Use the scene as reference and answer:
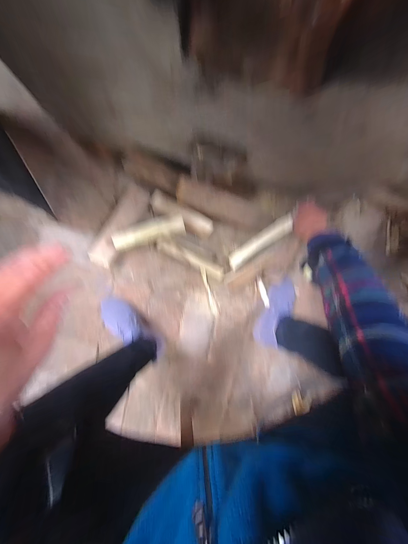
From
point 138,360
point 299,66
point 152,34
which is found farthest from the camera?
point 138,360

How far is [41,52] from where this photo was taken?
1.163ft

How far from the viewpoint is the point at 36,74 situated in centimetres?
40.1

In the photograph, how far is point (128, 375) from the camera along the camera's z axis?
17.83 inches

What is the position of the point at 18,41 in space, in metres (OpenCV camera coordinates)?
(-0.306, -0.380, 0.335)

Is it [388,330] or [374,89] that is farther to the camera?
[374,89]

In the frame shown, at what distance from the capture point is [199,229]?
0.64m

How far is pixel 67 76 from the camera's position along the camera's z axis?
1.320 ft

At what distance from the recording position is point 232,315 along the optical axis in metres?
0.70

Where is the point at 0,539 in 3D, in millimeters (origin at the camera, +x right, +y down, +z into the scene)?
(-166, 218, 166)

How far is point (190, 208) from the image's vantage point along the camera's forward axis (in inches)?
23.31

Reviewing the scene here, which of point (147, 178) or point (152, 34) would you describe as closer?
point (152, 34)

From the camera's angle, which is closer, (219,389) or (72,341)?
(72,341)

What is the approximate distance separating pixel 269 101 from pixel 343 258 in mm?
292

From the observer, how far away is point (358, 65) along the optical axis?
0.865 feet

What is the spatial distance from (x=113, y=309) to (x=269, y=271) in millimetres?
488

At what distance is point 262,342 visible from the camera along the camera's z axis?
67.2 centimetres

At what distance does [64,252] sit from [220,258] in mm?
479

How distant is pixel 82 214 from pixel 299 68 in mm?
620

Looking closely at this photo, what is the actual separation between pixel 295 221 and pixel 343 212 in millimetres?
313

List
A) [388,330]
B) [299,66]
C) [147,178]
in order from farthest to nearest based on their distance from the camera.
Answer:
[147,178] > [299,66] > [388,330]

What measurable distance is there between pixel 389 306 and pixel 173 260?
20.93 inches

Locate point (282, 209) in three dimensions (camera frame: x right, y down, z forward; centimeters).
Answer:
(26.0, -20.6, 67.5)
